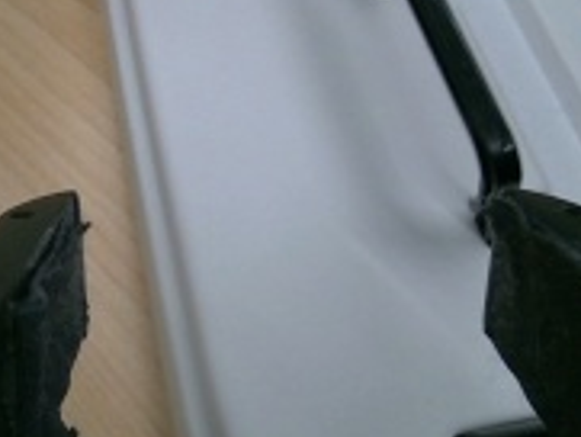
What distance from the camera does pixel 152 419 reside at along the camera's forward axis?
6.95 inches

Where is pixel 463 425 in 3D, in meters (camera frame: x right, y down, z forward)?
(0.040, 0.048, 0.168)

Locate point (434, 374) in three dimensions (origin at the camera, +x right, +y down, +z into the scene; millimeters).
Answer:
(34, 37, 172)

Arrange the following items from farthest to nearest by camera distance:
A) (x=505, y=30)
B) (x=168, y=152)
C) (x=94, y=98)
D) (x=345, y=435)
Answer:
1. (x=505, y=30)
2. (x=94, y=98)
3. (x=168, y=152)
4. (x=345, y=435)

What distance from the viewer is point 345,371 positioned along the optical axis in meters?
0.167

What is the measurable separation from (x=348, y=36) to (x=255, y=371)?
0.372 ft

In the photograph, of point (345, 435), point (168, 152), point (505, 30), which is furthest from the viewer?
point (505, 30)

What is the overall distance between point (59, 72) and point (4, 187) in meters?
0.046

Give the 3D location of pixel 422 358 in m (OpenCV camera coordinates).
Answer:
(0.031, 0.033, 0.174)

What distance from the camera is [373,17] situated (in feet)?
0.751

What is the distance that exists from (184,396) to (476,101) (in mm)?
100

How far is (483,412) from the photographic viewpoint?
17.1 centimetres

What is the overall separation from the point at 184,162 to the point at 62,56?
72 mm

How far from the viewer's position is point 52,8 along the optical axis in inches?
9.07

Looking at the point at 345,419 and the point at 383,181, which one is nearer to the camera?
the point at 345,419

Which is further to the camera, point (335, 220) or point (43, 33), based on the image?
point (43, 33)

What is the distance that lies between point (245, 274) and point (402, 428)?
0.050 metres

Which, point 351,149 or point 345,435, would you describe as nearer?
point 345,435

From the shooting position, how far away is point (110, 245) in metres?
0.195

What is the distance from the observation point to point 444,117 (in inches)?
8.46

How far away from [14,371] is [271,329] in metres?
0.100

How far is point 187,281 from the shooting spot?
6.65 inches

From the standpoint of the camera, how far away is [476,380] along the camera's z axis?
17.5 cm
